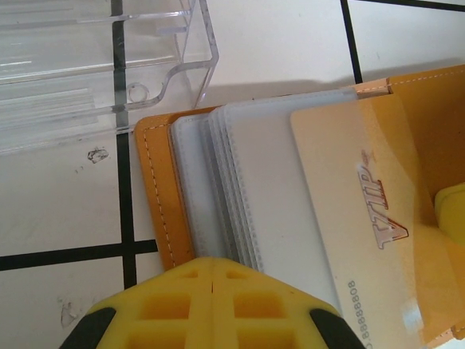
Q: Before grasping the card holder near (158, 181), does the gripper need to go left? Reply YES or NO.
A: YES
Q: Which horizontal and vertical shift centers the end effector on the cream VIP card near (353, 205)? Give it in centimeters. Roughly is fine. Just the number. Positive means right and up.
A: +5, +1
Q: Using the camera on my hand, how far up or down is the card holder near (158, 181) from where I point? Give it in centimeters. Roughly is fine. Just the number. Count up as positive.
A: +2
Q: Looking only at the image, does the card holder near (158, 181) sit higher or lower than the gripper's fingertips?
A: higher
